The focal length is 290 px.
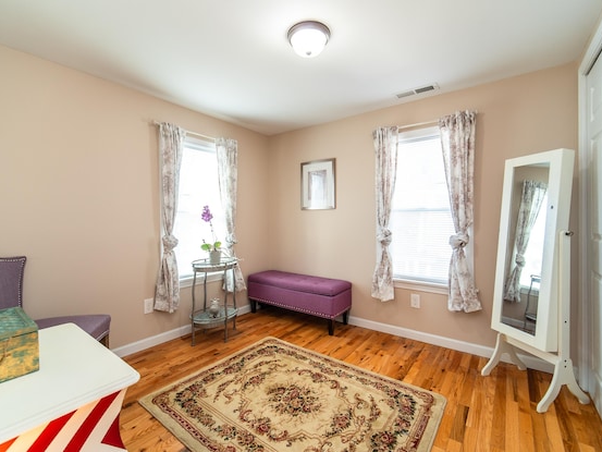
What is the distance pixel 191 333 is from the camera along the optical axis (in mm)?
3118

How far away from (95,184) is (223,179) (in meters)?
1.34

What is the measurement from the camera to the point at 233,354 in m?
2.64

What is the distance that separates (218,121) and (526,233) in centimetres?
325

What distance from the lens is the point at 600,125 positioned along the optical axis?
189 centimetres

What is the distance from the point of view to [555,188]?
199cm

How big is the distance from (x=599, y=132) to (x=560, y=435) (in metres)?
1.88

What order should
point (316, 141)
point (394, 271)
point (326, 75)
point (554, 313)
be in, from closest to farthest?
point (554, 313) → point (326, 75) → point (394, 271) → point (316, 141)

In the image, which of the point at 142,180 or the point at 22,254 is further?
the point at 142,180

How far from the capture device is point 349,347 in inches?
112

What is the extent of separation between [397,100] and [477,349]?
8.31 feet

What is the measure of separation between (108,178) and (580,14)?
3.60m

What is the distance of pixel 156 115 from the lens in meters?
2.83

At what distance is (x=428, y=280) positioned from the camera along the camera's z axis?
9.74 feet

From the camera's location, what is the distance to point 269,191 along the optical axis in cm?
418

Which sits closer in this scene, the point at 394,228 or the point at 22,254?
the point at 22,254

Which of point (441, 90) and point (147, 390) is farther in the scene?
point (441, 90)

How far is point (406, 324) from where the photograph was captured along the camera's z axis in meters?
3.09

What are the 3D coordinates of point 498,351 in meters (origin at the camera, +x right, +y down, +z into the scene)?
(1.57, 1.00, 2.34)

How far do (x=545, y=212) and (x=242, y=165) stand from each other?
3120 millimetres

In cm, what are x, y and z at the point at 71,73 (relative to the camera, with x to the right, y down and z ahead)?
(-187, -124, 229)

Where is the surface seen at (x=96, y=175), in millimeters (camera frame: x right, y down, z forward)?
(-1767, -431, 2434)

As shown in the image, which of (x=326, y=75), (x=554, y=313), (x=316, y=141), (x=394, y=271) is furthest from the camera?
(x=316, y=141)
